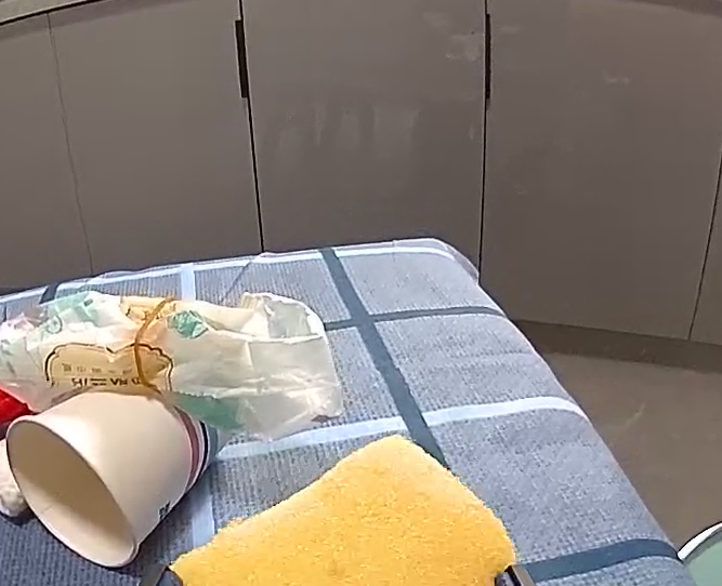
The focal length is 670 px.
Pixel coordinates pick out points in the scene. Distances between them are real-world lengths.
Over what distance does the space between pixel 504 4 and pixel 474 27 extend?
0.216 ft

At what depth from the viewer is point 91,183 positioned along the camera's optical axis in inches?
52.96

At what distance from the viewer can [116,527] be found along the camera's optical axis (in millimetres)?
235

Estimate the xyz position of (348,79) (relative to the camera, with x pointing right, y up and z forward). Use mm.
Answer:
(-20, 379, 1139)

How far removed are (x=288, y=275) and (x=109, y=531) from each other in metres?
0.260

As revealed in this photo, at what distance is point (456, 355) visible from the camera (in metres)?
0.373

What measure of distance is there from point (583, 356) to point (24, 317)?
1.168m

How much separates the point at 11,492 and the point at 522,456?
0.759 ft

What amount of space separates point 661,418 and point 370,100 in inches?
30.02

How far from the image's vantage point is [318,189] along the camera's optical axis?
1.245 m

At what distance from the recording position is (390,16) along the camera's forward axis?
107.5 centimetres

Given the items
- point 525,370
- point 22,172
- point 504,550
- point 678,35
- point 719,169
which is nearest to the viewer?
point 504,550

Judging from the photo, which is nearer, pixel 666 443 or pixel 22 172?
pixel 666 443

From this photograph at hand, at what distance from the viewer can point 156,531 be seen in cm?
25.4

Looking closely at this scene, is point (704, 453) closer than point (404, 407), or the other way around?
point (404, 407)

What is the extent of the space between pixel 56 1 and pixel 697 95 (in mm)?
1200

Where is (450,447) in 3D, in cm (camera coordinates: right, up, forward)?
(4.2, -7.0, 30.0)

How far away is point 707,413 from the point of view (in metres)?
1.110

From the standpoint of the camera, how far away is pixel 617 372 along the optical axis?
1227mm

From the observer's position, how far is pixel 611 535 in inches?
9.61

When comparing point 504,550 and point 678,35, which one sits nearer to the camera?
point 504,550

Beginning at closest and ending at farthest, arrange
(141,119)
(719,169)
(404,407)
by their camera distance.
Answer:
1. (404,407)
2. (719,169)
3. (141,119)

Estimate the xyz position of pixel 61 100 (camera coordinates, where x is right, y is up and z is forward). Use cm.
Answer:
(-61.4, 42.8, 126.8)
